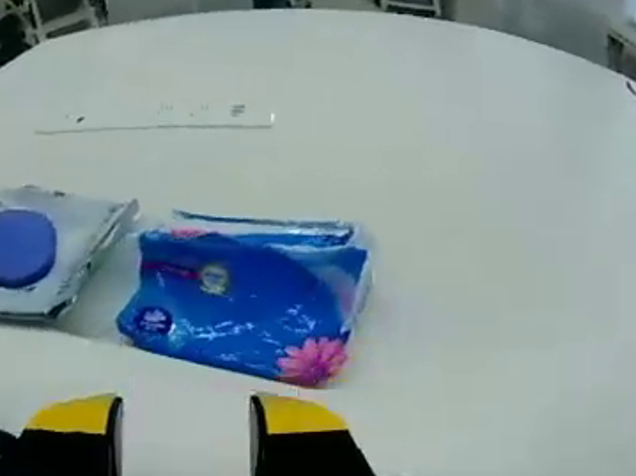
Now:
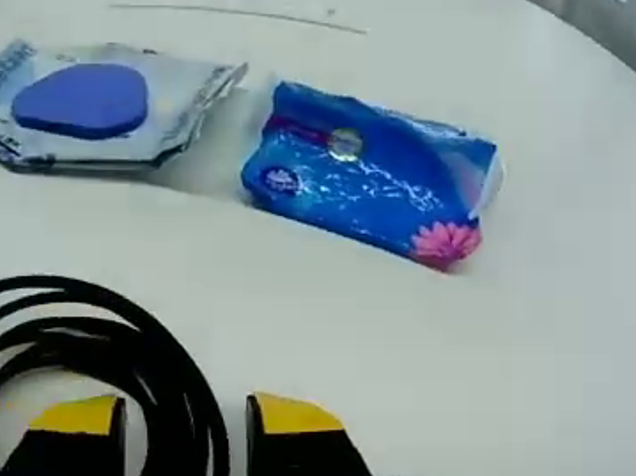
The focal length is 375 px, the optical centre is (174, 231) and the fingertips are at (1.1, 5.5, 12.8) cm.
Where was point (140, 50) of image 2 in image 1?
[52, 192]
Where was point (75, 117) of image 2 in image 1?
out of view
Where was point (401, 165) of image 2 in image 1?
[268, 289]
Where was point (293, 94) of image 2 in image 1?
[161, 240]
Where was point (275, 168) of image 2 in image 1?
[151, 309]
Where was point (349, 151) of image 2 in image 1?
[218, 283]
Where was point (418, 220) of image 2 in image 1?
[287, 341]
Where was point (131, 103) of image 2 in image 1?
[40, 252]
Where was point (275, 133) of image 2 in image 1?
[151, 274]
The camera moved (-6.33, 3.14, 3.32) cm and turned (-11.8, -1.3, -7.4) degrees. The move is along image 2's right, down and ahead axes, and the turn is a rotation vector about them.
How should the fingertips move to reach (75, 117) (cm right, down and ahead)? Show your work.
Same point in image 1: out of view, so can't triangulate
Depth ~ 22.7 cm
Right of the camera ~ -6.4 cm
Down from the camera ~ -7.3 cm
Offset = (right, down, depth) - fingertips = (-6.4, -7.3, 22.7) - (1.1, 5.5, 12.8) = (-7.5, -12.8, 9.9) cm
Would the fingertips close on that exact spot? no
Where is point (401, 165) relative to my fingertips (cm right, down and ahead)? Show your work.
Same point in image 1: (268, 289)
Lens distortion: too large to triangulate
Depth ~ 16.8 cm
Right of the camera ~ 11.8 cm
Down from the camera ~ -3.4 cm
Offset = (right, down, depth) - fingertips = (11.8, -3.4, 16.8) - (1.1, 5.5, 12.8) = (10.7, -8.9, 4.0) cm
Would the fingertips close on that exact spot? no
